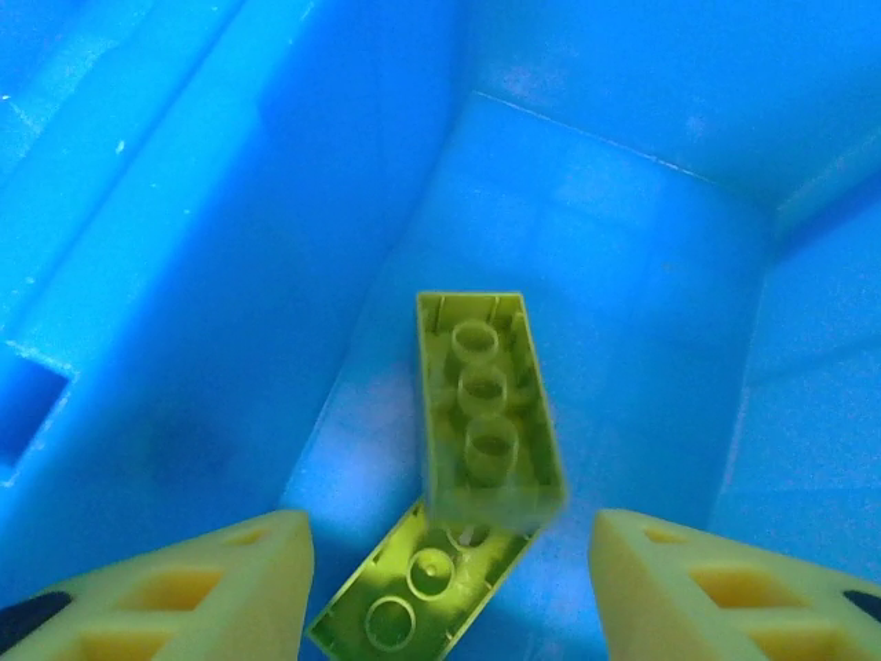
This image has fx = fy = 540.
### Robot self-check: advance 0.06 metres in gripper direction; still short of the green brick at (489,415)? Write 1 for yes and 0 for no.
0

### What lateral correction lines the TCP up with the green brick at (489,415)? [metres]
right by 0.010

